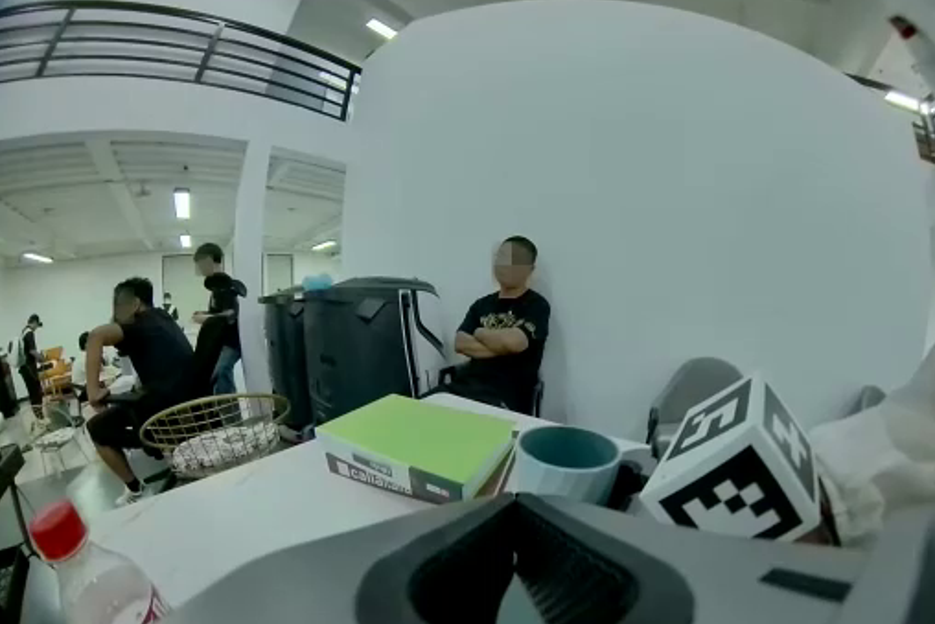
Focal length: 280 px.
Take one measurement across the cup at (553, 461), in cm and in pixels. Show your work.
Physical span ≈ 7.1 cm
Edge pixels: (515, 457), (618, 470)
Span in the image = sqrt((618 - 515)^2 + (470 - 457)^2) = 104 px
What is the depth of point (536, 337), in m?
1.156
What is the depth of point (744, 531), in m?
0.092
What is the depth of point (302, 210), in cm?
357.6
